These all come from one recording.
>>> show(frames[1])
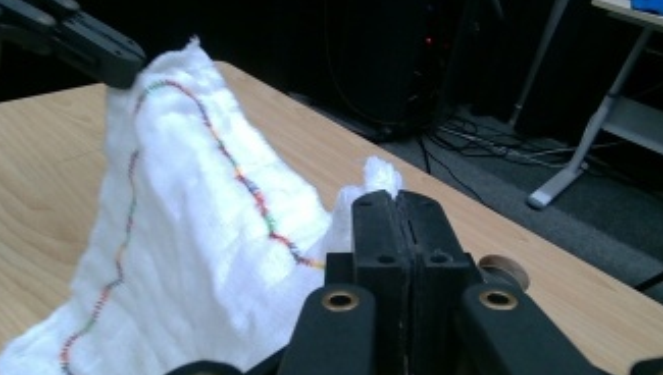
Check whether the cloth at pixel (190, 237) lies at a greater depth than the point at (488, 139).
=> no
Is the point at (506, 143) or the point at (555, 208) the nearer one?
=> the point at (555, 208)
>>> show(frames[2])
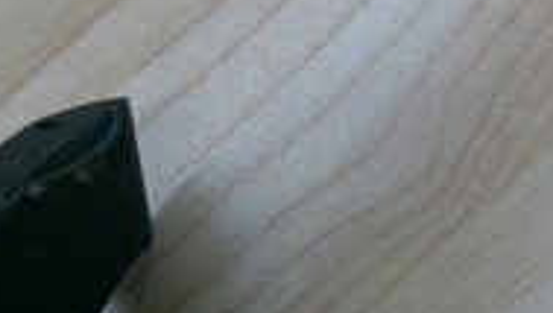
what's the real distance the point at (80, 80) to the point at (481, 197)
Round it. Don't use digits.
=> seven centimetres
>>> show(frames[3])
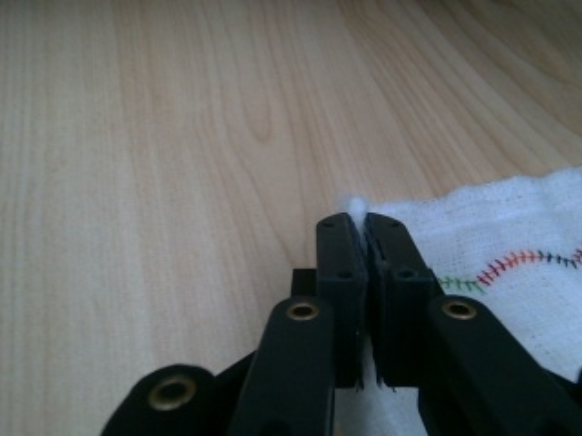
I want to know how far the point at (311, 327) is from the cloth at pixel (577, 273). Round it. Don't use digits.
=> seven centimetres
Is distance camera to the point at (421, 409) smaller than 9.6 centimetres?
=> yes
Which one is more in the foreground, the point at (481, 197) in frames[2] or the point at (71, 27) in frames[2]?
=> the point at (481, 197) in frames[2]
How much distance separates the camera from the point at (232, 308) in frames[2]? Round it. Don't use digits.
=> nine centimetres
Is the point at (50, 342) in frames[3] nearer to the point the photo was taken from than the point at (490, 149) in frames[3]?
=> yes
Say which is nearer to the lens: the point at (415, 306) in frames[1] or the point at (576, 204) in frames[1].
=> the point at (415, 306) in frames[1]
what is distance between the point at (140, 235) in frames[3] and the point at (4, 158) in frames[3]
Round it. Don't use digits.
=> five centimetres
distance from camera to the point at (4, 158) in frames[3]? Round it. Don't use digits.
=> thirteen centimetres
